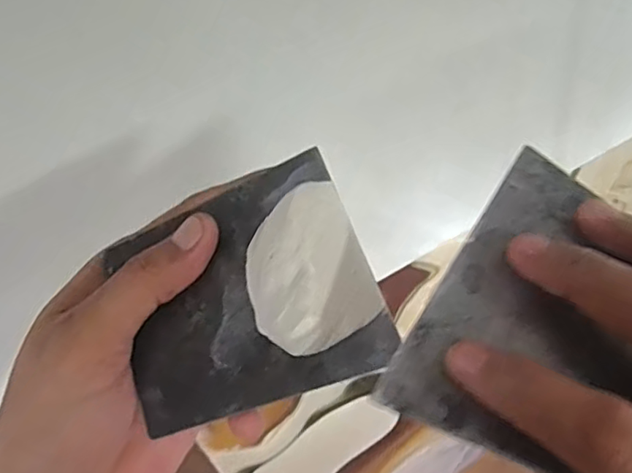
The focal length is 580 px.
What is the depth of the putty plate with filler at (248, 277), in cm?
22.4
